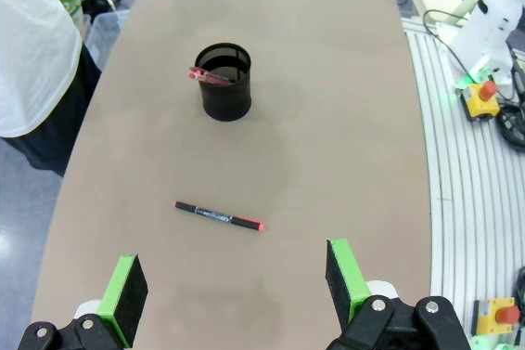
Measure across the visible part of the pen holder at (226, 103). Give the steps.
True span ~ 12.5 cm
Opposite edges: (223, 43), (223, 121)
Span in pixels = 121 - 43 = 78 px
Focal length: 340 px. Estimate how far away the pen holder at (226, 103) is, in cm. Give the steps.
Depth = focal length * true span / span in pixels = 340 * 12.5 / 78 = 54.5 cm
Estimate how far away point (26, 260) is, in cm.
141.1
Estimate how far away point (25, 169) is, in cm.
159.9
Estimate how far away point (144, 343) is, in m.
0.42
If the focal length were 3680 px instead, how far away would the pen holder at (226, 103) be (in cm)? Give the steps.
Depth = focal length * true span / span in pixels = 3680 * 12.5 / 78 = 589.7 cm
